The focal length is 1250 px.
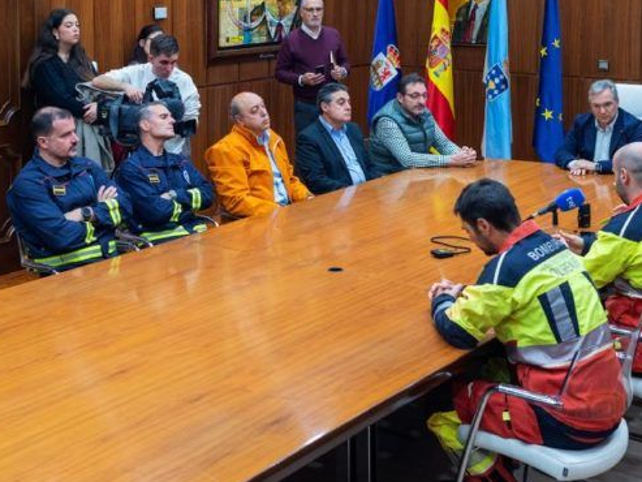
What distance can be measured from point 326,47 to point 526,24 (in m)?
1.95

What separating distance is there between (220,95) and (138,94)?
1.92 m

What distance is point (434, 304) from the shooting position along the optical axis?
4085 mm

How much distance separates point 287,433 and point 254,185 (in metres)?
3.35

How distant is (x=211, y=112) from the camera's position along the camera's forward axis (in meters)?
8.99

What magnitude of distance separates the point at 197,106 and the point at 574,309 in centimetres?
427

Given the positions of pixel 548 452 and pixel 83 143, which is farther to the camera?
pixel 83 143

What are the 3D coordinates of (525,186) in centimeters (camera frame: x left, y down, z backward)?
(-104, -27, -646)

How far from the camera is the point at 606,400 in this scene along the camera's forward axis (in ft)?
12.3

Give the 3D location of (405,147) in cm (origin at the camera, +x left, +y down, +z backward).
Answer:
(-48, -53, -712)

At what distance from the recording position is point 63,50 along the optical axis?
730 centimetres

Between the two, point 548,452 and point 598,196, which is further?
point 598,196

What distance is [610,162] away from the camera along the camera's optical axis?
6.87 metres

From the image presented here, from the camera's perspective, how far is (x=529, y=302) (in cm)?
375

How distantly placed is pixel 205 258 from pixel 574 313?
1705 millimetres

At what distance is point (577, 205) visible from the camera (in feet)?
16.2

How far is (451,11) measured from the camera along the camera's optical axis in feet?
33.5

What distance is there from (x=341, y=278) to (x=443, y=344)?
0.82 meters

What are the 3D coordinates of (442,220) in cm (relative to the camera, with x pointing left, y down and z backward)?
(-54, -9, -566)

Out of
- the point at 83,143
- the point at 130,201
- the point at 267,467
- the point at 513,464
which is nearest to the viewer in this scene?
the point at 267,467

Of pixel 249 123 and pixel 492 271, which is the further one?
pixel 249 123

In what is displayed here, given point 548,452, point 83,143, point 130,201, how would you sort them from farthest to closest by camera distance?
point 83,143 > point 130,201 > point 548,452

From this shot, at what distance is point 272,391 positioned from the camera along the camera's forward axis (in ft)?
11.2
